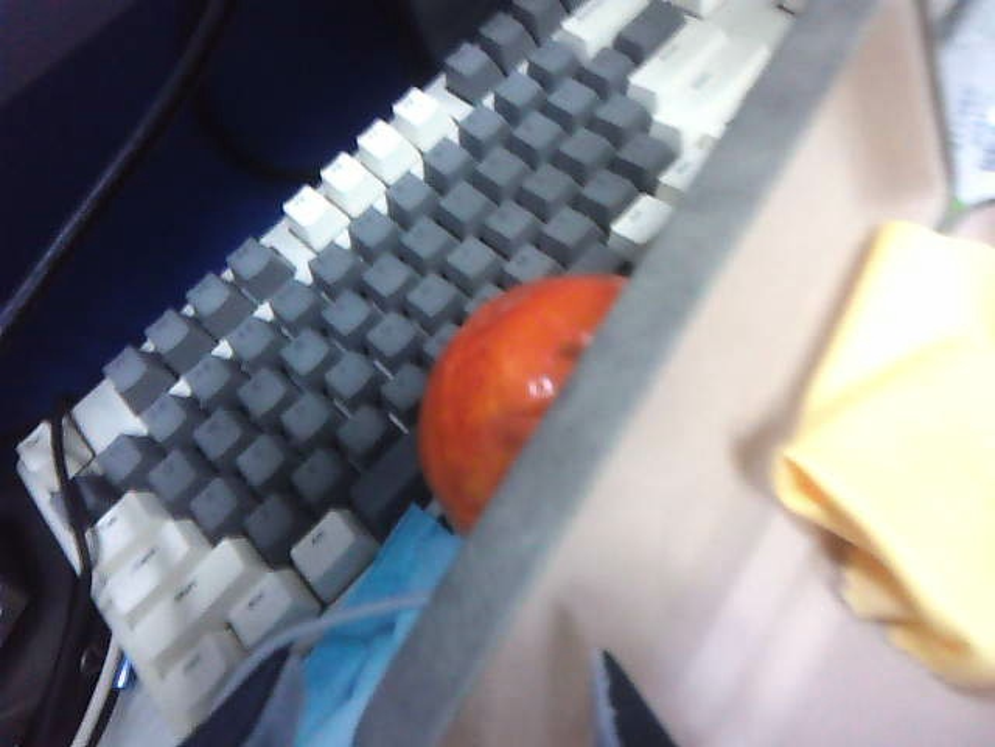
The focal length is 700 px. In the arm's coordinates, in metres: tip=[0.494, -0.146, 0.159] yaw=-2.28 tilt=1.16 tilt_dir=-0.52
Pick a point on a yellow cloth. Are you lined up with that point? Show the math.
Yellow cloth: at (886, 462)
Spot straight below the gripper: (465, 671)
Gap right in the image ≈ 0.065 m
Gap up in the image ≈ 0.037 m
Image right, in the arm's axes = (cos(yaw), sin(yaw)) = (cos(-2.28), sin(-2.28)) = (-0.651, -0.759)
Image up, in the arm's axes = (-sin(yaw), cos(yaw)) = (0.759, -0.651)
Move = gap right × image right + gap up × image up = 0.065 × (-0.651, -0.759) + 0.037 × (0.759, -0.651) = (-0.014, -0.073) m
Goal = tip + move = (0.494, -0.146) + (-0.014, -0.073) = (0.480, -0.219) m
Distance to move = √((-0.014)² + (-0.073)²) = 0.074 m
Lined up (within 0.02 m)? 0.074 ≥ 0.02, so no
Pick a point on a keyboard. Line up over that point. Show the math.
Keyboard: at (243, 455)
Spot straight below the gripper: (465, 671)
Gap right in the image ≈ -0.113 m
Gap up in the image ≈ 0.085 m
Image right, in the arm's axes = (cos(yaw), sin(yaw)) = (cos(-2.28), sin(-2.28)) = (-0.651, -0.759)
Image up, in the arm's axes = (-sin(yaw), cos(yaw)) = (0.759, -0.651)
Move = gap right × image right + gap up × image up = -0.113 × (-0.651, -0.759) + 0.085 × (0.759, -0.651) = (0.138, 0.030) m
Goal = tip + move = (0.494, -0.146) + (0.138, 0.030) = (0.632, -0.116) m
Distance to move = √(0.138² + 0.030²) = 0.141 m
Already lined up (within 0.02 m)? 0.141 ≥ 0.02, so no
